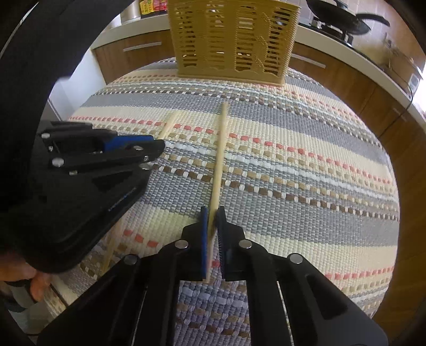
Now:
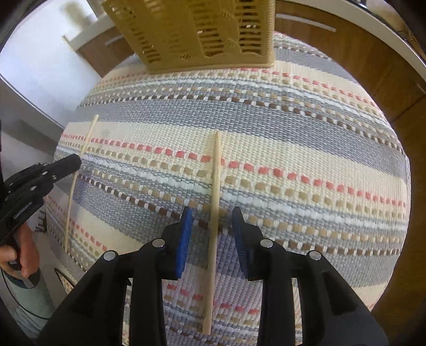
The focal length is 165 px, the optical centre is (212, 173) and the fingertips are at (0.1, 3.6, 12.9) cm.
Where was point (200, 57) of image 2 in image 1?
[232, 70]
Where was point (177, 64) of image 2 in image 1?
[208, 73]
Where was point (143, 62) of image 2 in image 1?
[178, 65]
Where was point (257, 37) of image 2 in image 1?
[277, 62]
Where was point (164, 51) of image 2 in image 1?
[203, 59]
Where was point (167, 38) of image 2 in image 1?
[209, 49]
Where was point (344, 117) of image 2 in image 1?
[337, 123]
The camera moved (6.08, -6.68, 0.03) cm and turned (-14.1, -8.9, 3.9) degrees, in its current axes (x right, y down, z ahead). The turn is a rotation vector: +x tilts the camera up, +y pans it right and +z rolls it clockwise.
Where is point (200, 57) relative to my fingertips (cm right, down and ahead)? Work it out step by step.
Match in image 1: (232, 70)
Lens distortion: significant, but it mostly cancels in the depth
Without the rotation = (232, 70) rotated by (14.1, 8.9, -3.9) degrees = (256, -6)
Parallax in y = -6 - 57 = -63 px
Pixels from centre = -6 - 173 = -179 px
Depth = (focal length * move down - pixels from centre * move ahead) / parallax = (165 * (-6.68) - (-179) * 0.03) / (-63) = (-1102.2 - (-5.37)) / (-63) = -1096.83 / (-63) = 17.4 cm
Right of the camera ~ -1.5 cm
Down from the camera ~ -15.0 cm
From the fingertips = (right, down, depth) - fingertips = (-1.5, -15.0, 17.4) - (0.1, 3.6, 12.9) = (-1.6, -18.6, 4.5) cm
Is that point where the fingertips would close? no
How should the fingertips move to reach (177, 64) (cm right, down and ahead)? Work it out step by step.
Match in image 1: (208, 73)
Lens distortion: significant, but it mostly cancels in the depth
Without the rotation = (208, 73) rotated by (14.1, 8.9, -3.9) degrees = (226, 5)
Parallax in y = 5 - 64 = -59 px
Pixels from centre = 5 - 173 = -168 px
Depth = (focal length * move down - pixels from centre * move ahead) / parallax = (165 * (-6.68) - (-168) * 0.03) / (-59) = (-1102.2 - (-5.04)) / (-59) = -1097.16 / (-59) = 18.6 cm
Right of the camera ~ -4.8 cm
Down from the camera ~ -14.9 cm
From the fingertips = (right, down, depth) - fingertips = (-4.8, -14.9, 18.6) - (0.1, 3.6, 12.9) = (-4.9, -18.5, 5.7) cm
Is that point where the fingertips would close? no
